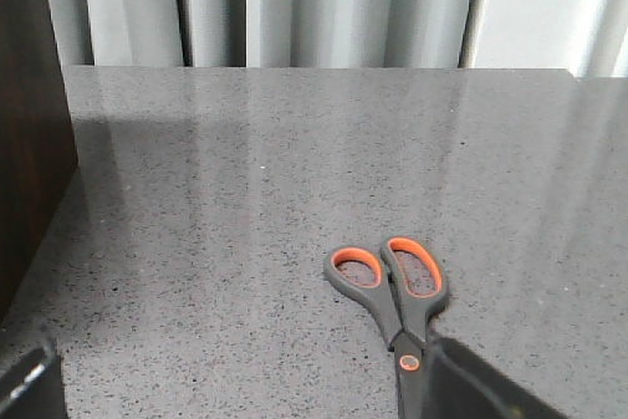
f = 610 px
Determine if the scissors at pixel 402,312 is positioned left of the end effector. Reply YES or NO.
NO
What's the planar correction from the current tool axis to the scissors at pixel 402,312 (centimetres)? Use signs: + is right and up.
[9.9, -11.3]
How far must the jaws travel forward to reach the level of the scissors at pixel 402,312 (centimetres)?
22.9
